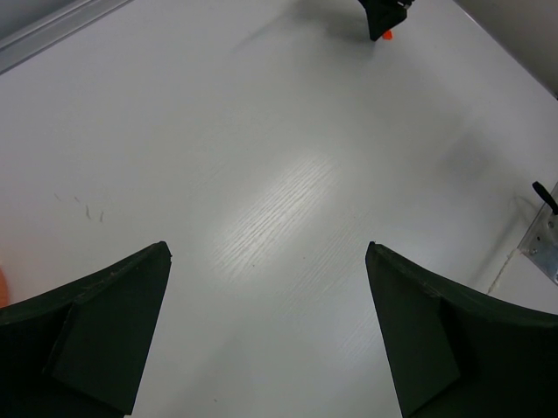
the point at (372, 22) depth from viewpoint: 557 mm
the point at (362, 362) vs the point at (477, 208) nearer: The point at (362, 362)
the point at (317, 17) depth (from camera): 586 mm
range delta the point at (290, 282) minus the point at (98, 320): 363 mm
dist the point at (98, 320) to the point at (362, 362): 425 mm
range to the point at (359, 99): 559 mm
